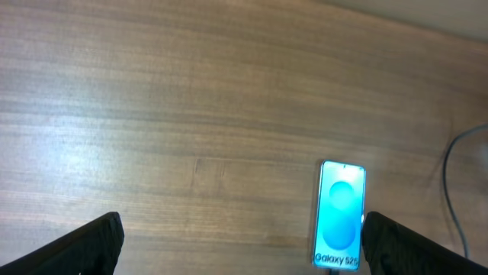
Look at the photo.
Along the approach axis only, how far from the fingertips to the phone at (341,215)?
Approximately 19.5 centimeters.
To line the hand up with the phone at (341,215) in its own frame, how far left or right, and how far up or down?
Right 13.8 centimeters, down 18.1 centimeters.
